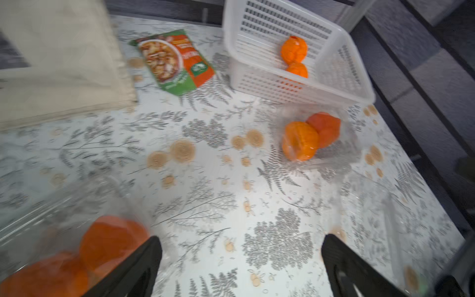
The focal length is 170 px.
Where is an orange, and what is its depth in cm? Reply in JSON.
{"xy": [300, 135], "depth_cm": 31.1}
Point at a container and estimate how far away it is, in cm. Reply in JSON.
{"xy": [261, 23], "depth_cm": 43.6}
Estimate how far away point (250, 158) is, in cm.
32.6
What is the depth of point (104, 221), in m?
0.177
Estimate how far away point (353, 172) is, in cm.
40.2
